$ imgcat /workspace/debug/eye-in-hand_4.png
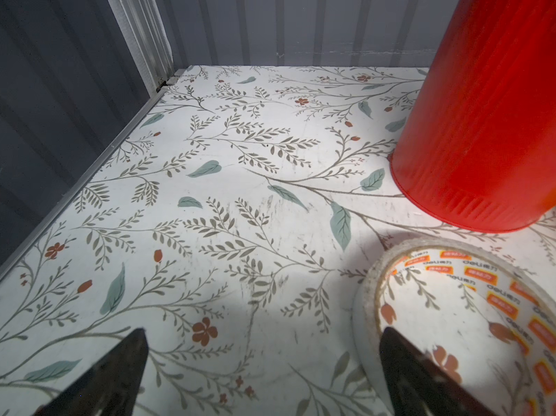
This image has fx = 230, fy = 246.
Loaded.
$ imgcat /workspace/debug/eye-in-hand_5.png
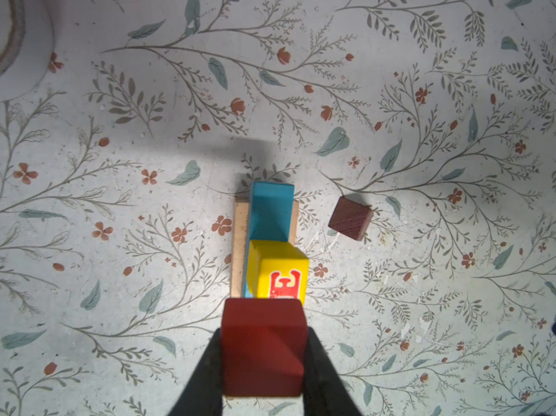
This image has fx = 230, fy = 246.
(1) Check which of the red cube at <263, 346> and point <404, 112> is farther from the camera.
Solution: point <404, 112>
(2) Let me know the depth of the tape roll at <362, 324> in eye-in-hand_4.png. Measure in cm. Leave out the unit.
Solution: 11.8
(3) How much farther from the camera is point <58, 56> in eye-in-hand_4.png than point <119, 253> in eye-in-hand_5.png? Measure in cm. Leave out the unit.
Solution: 7.0
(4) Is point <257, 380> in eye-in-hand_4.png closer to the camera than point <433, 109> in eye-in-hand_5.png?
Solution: Yep.
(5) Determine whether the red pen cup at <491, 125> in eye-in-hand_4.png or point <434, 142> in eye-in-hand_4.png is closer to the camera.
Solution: red pen cup at <491, 125> in eye-in-hand_4.png
